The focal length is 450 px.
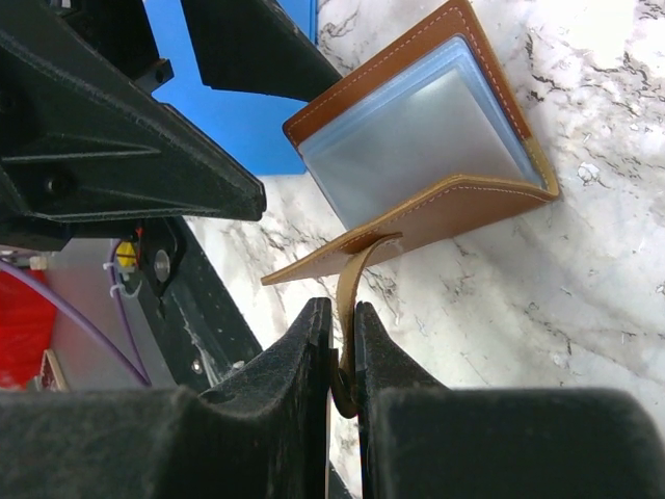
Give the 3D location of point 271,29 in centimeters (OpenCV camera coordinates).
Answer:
(-2.6, -9.4, 19.5)

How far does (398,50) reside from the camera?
6.85 inches

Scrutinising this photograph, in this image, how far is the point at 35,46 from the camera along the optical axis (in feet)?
0.402

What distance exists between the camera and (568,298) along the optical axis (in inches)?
6.69

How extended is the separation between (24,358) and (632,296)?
851 millimetres

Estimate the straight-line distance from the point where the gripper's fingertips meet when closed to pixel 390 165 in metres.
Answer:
0.068

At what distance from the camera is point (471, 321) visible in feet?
0.662

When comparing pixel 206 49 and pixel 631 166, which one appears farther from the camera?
pixel 206 49

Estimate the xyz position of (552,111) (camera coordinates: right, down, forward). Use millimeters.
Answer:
(88, -55, 174)

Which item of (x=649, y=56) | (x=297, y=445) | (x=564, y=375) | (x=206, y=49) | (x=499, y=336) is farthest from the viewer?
(x=206, y=49)

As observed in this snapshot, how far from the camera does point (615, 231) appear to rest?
15.8cm

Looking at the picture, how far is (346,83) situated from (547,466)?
18.1 cm

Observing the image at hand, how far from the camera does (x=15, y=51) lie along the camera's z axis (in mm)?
122

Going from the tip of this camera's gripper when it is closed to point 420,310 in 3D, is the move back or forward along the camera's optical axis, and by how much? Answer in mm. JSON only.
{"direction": "forward", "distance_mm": 73}

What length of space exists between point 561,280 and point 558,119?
6.4cm

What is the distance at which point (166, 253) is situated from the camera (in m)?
0.416

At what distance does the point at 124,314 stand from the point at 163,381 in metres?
0.110

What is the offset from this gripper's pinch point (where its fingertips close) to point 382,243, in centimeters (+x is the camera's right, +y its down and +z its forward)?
(1.4, -2.2, 1.1)

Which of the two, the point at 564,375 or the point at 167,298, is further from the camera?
the point at 167,298

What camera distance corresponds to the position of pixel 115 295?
1.692 ft

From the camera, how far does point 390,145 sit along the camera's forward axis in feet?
0.597

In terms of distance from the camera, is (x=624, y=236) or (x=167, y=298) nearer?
(x=624, y=236)

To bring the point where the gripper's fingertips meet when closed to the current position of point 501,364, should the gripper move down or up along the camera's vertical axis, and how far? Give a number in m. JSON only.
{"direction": "down", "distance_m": 0.030}

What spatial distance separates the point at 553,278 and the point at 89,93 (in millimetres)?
172

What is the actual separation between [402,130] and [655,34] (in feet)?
0.304

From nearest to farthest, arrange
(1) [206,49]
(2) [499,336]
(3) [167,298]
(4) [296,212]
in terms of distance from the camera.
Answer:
1. (2) [499,336]
2. (1) [206,49]
3. (4) [296,212]
4. (3) [167,298]

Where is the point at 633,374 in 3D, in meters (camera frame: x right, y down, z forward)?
(0.108, 0.045, 0.154)
